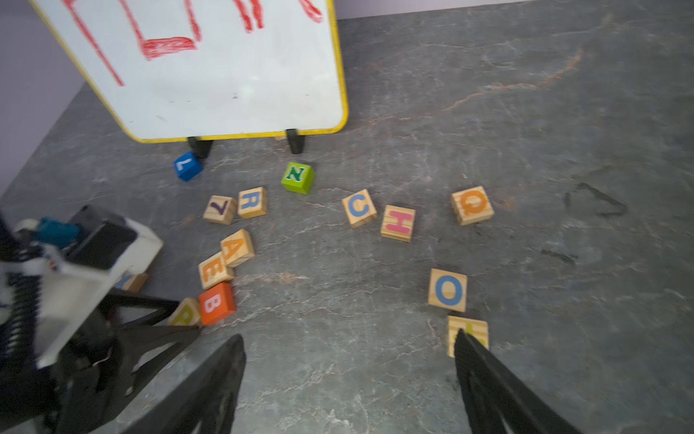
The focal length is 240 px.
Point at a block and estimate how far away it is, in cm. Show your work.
Location: (473, 210)
Edge pixels: (454, 210), (488, 200)
Apparent size = √((488 − 454)² + (210 − 200)²) = 35 px
True size ≈ 3.3 cm
Distance from the camera = focal length × true size / apparent size = 240 × 3.3 / 35 = 22.6 cm
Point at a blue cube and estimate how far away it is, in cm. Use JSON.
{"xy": [186, 166], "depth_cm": 33.5}
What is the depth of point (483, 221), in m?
0.246
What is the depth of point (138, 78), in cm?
29.6
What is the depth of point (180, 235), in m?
0.312
